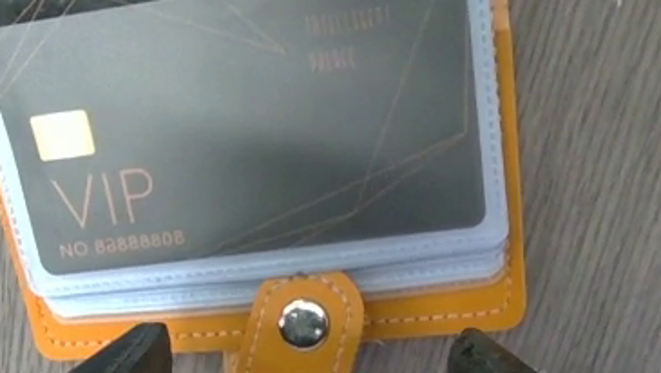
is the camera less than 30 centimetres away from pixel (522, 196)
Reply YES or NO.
YES
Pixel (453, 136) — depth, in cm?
About 13.9 centimetres
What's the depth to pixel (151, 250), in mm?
About 150 millimetres
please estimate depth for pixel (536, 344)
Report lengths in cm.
About 16.4 centimetres
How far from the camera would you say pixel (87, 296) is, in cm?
About 15.4 centimetres
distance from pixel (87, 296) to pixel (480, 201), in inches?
About 3.1 inches
